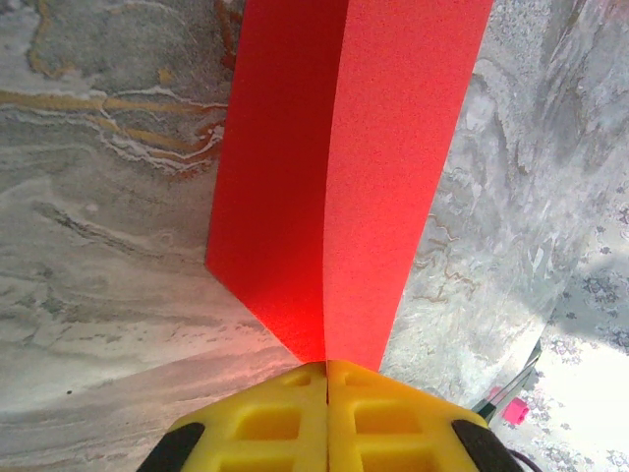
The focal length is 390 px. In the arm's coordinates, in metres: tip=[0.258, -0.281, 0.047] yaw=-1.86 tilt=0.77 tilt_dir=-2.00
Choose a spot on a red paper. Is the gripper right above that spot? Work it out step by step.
Red paper: pixel (293, 151)
Where the gripper would land: (245, 312)
Gap right in the image ≈ 0.003 m
Gap up in the image ≈ 0.053 m
Image right, in the arm's axes = (cos(yaw), sin(yaw)) = (cos(-1.86), sin(-1.86)) = (-0.285, -0.958)
Image up, in the arm's axes = (-sin(yaw), cos(yaw)) = (0.958, -0.285)
Move = gap right × image right + gap up × image up = 0.003 × (-0.285, -0.958) + 0.053 × (0.958, -0.285) = (0.050, -0.018) m
Target = tip + move = (0.258, -0.281) + (0.050, -0.018) = (0.308, -0.299) m
Length of the move = √(0.050² + (-0.018)²) = 0.053 m
Lined up (within 0.02 m)? 0.053 ≥ 0.02, so no
